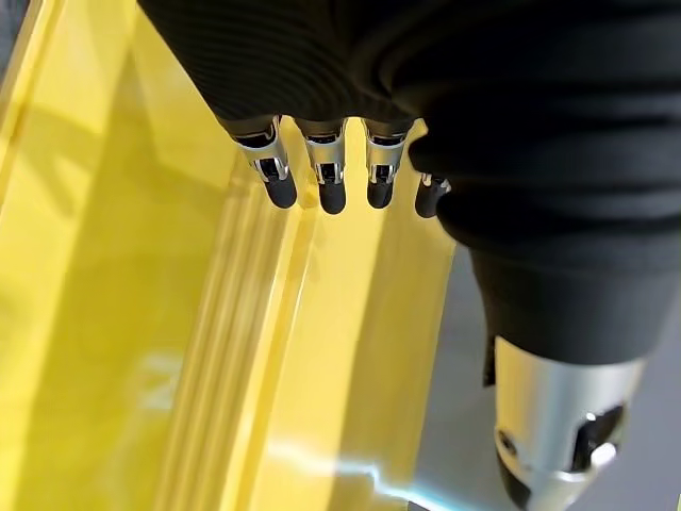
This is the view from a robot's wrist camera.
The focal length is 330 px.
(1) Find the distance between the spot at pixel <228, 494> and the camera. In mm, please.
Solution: Roughly 141 millimetres
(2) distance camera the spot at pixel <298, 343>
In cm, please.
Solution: Roughly 18.8 centimetres
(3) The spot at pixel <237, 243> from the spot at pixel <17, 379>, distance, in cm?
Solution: Roughly 13.6 centimetres
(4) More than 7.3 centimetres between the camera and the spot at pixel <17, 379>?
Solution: Yes
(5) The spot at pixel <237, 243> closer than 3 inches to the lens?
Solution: No
